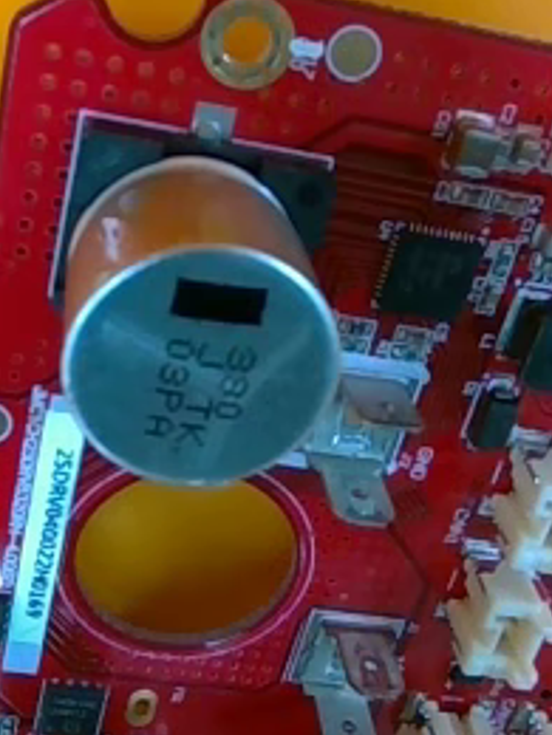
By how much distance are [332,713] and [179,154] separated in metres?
0.056

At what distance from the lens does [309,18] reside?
0.253 feet

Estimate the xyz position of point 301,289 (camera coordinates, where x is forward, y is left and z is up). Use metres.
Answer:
(0.068, -0.001, 0.005)

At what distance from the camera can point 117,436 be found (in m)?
0.071

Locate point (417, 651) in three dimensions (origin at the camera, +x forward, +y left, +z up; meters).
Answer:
(0.106, -0.013, -0.027)

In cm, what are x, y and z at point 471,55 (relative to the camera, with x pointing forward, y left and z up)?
(8.1, -1.4, 2.3)

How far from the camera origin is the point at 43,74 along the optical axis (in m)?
0.074

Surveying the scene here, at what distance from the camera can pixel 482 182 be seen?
8.6cm

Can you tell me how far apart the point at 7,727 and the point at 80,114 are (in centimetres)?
5.6

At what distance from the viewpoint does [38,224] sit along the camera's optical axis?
78mm

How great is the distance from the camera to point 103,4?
7.4cm

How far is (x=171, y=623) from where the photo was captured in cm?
10.3

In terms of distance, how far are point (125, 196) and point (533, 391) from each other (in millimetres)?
39

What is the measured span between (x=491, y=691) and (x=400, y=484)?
26 millimetres

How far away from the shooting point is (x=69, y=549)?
9.3cm

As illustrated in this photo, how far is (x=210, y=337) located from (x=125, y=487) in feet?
0.098

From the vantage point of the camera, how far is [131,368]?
0.226 feet
